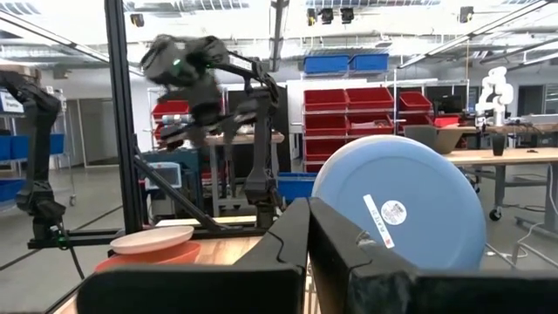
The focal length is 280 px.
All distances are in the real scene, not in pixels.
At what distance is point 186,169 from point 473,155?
2.492 metres

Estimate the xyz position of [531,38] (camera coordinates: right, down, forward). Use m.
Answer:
(4.384, -2.094, 4.885)

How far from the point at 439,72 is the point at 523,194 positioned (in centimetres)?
274.6

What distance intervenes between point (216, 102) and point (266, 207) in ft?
1.199

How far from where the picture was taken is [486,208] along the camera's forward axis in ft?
10.160

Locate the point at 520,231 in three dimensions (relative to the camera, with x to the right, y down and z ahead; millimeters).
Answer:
(2241, 682, 2610)

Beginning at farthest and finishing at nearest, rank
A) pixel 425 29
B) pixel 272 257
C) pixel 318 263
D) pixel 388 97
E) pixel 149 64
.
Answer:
1. pixel 425 29
2. pixel 388 97
3. pixel 149 64
4. pixel 318 263
5. pixel 272 257

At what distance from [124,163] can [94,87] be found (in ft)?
17.509

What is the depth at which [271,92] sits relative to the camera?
0.760 metres

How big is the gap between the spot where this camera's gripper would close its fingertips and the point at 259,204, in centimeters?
68.6

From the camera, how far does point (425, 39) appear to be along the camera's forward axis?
4973mm

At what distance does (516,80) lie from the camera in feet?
16.273

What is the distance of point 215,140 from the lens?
8.639ft

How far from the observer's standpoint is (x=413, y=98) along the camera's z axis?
3.763 meters

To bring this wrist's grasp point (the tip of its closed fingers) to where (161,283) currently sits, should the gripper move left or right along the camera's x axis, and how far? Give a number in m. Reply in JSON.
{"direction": "left", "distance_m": 0.025}

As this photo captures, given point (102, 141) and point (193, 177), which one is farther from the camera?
point (102, 141)

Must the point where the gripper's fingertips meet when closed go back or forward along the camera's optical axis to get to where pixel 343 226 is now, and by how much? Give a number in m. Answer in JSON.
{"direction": "back", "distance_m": 0.031}

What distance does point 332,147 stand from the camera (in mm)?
3614

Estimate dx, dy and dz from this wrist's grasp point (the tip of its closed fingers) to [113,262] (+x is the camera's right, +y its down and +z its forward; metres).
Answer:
(-0.359, 0.197, 0.474)

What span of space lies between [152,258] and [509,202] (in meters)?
3.910

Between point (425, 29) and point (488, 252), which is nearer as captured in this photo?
point (488, 252)

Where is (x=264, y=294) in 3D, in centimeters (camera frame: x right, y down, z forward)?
(-0.2, 1.7, 3.5)

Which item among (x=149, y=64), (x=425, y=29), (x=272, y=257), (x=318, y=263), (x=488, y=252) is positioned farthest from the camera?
(x=425, y=29)

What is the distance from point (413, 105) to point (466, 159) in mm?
1667

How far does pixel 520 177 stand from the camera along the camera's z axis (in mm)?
3045

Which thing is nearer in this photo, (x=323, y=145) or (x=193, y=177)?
(x=193, y=177)

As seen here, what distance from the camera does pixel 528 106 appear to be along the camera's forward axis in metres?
4.842
